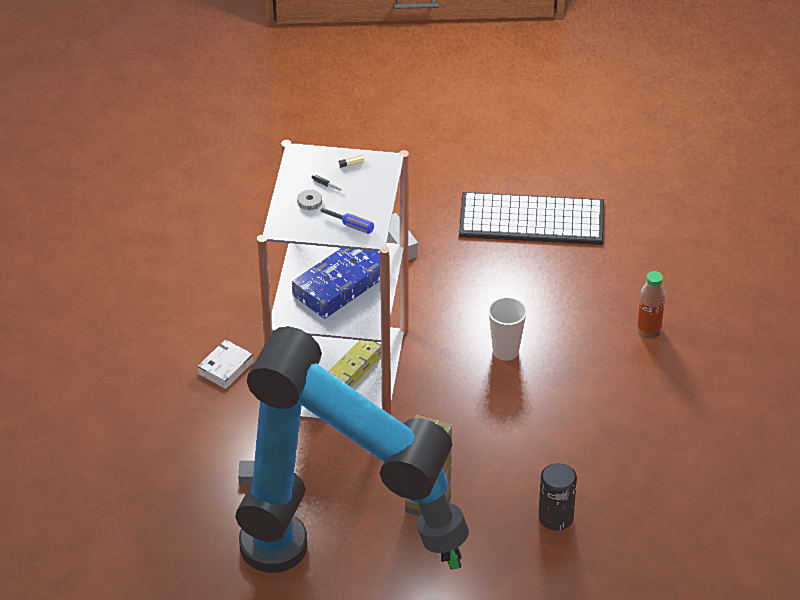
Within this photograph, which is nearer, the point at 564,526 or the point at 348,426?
the point at 348,426

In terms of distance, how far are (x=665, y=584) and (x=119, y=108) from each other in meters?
1.730

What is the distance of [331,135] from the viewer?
16.351 ft

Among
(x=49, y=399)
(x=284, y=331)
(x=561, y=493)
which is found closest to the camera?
(x=284, y=331)

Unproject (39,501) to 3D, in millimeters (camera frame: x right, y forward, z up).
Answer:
(-677, 4255, -378)

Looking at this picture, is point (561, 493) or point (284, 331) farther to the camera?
point (561, 493)

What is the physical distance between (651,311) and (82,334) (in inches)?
44.91

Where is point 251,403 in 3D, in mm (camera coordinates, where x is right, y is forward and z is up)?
(-290, 4427, -202)

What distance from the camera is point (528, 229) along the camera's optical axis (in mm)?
4747

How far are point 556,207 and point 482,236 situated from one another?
177 mm

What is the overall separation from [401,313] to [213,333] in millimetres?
383

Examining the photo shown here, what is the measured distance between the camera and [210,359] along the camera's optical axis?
14.683 feet

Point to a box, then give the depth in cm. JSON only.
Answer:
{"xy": [225, 364], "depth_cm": 446.6}

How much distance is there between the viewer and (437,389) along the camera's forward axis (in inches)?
175.27

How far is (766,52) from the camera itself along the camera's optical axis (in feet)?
16.999

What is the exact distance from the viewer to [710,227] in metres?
4.774

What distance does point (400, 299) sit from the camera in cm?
449.2

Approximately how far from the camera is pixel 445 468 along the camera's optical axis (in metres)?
4.143
